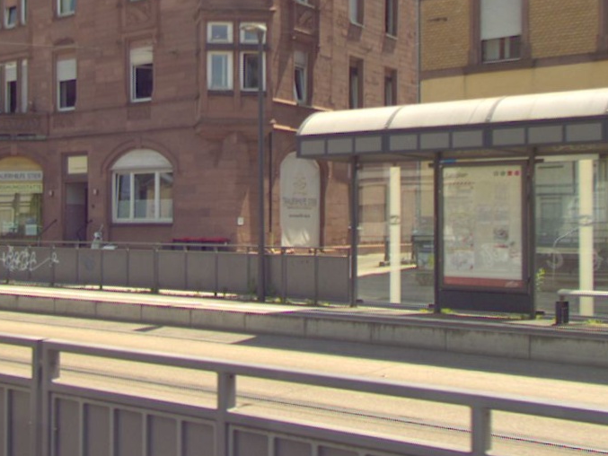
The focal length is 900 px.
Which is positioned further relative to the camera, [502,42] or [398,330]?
[502,42]

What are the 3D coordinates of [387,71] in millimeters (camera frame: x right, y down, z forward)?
(3214, -6106, 37036)

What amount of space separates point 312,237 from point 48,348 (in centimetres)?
2061

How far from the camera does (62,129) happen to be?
31634 millimetres

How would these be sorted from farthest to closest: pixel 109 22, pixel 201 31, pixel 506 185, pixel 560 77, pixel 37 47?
pixel 37 47 > pixel 109 22 > pixel 201 31 > pixel 560 77 > pixel 506 185

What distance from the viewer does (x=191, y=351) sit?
468 inches

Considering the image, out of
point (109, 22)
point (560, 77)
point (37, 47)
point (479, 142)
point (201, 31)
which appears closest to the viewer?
point (479, 142)

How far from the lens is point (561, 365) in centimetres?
1102

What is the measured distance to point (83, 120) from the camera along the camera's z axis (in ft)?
102

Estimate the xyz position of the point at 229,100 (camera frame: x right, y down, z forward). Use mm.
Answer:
(-2336, -3841, 27655)

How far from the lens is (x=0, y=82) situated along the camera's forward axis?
1312 inches

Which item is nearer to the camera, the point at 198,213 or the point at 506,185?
the point at 506,185

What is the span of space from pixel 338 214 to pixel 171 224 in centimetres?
697

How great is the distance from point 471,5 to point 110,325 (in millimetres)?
14063

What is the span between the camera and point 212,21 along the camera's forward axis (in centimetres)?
2742

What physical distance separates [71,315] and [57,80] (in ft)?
62.5

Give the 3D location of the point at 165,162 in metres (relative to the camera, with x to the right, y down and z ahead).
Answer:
(-4.53, -2.11, 29.03)

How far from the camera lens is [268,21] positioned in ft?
91.4

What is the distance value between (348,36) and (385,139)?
2228 cm

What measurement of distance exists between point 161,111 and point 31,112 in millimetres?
6351

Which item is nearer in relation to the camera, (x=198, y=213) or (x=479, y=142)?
(x=479, y=142)

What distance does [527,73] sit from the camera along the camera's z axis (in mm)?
23389

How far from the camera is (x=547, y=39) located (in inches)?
912
